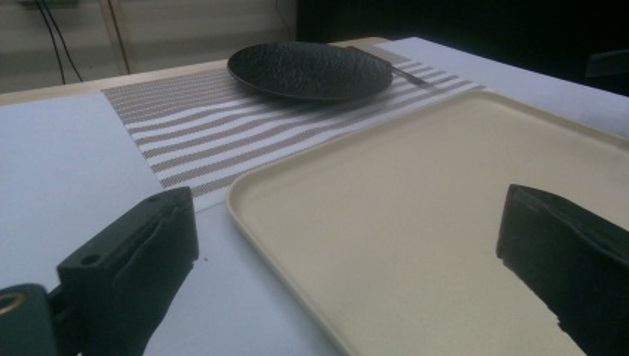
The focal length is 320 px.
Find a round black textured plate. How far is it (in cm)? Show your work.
Location: (294, 70)
Opposite edges: (227, 63), (390, 78)
Apparent size = sqrt((390 - 227)^2 + (78 - 63)^2) = 164 px
Physical size: about 20.5 cm
Depth = focal length * physical size / apparent size = 320 * 20.5 / 164 = 40.0 cm
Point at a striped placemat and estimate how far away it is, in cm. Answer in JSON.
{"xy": [211, 129], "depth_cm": 31.4}
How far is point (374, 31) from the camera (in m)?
1.304
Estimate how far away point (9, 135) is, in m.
0.281
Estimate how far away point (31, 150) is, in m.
0.266
